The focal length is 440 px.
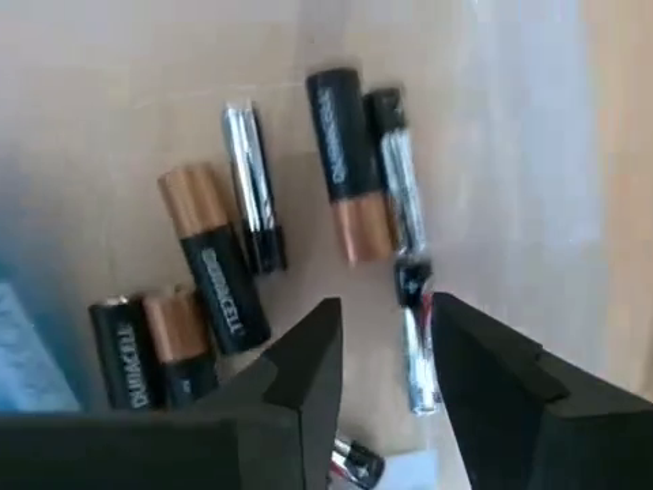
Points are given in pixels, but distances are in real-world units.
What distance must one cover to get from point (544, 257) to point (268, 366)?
97 mm

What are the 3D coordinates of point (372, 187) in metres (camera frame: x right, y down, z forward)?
(0.012, -0.015, 0.114)

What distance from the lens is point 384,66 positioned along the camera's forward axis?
117mm

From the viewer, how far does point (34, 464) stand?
1.36 inches

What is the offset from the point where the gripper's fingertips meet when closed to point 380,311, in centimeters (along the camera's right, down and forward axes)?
(0.1, 0.1, 1.8)

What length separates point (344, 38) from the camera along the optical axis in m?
0.115

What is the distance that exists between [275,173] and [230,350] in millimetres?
48

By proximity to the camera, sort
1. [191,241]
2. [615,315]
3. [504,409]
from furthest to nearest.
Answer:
[615,315]
[191,241]
[504,409]

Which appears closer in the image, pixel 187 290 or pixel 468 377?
pixel 468 377

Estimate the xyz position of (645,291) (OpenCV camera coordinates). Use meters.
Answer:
(0.100, 0.015, 0.132)

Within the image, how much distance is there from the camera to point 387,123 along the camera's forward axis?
116mm

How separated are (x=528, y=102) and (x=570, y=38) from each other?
0.021 m

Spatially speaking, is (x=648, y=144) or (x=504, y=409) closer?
(x=504, y=409)

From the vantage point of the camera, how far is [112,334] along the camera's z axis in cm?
11.1

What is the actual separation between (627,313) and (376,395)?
0.272 ft

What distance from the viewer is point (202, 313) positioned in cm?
11.6

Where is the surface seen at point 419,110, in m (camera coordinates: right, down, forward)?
(0.026, -0.037, 0.119)

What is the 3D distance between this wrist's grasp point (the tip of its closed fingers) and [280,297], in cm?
3.2

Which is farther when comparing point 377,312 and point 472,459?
point 377,312

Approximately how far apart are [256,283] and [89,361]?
51mm

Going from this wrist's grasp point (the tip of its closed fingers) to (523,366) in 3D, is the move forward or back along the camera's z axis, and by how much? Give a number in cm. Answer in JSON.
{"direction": "back", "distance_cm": 4.1}

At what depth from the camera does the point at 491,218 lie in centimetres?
12.5

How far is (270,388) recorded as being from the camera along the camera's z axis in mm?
61

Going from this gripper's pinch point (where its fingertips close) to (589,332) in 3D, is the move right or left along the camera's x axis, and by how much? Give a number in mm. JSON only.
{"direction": "right", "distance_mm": 67}

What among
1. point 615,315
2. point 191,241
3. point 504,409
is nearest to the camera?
point 504,409

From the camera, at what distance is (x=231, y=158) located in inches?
4.56

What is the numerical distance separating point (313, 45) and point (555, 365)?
9.4 centimetres
